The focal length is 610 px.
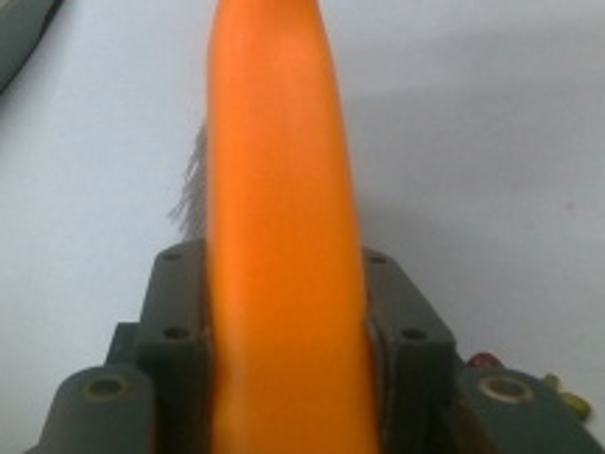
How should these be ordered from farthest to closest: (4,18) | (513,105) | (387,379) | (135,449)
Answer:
1. (4,18)
2. (513,105)
3. (387,379)
4. (135,449)

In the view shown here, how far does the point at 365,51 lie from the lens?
17.4 cm

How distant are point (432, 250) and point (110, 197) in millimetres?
101

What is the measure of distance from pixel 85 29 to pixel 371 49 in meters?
0.127

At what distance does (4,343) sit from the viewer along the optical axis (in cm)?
17.4

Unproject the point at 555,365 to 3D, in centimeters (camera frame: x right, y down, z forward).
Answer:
(4.6, 2.6, 11.9)

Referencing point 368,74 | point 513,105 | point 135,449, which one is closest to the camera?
point 135,449

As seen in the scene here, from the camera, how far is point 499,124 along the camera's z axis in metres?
0.148

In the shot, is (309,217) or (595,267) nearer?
(309,217)

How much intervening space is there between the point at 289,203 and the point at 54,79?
0.187m

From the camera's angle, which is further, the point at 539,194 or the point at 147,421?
the point at 539,194

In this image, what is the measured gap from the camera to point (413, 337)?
0.254ft

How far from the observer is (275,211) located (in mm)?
78

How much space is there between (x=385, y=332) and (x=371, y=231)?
70mm

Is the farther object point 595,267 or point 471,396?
point 595,267

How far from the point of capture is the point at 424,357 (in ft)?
0.246

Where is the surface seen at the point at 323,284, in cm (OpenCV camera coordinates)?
(0.2, 0.7, 7.9)

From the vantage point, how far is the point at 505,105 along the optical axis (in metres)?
0.150

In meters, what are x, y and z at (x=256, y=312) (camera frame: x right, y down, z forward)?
(-0.006, 0.011, 0.076)

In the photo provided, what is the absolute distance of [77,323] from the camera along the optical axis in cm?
16.7

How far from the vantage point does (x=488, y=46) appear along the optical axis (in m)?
0.160

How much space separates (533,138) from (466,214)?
0.022 metres

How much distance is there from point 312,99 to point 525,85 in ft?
0.270
